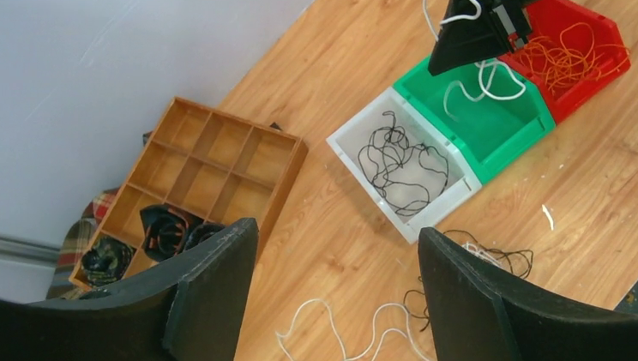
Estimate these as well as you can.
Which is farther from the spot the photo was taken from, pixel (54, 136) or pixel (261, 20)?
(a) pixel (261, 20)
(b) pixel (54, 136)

a

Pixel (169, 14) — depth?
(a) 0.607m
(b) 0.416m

a

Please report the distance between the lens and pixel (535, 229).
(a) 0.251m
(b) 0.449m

b

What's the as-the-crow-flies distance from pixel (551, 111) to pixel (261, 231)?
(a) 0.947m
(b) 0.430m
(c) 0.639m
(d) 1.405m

b

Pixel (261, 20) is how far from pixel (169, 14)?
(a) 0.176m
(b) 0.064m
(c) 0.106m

a

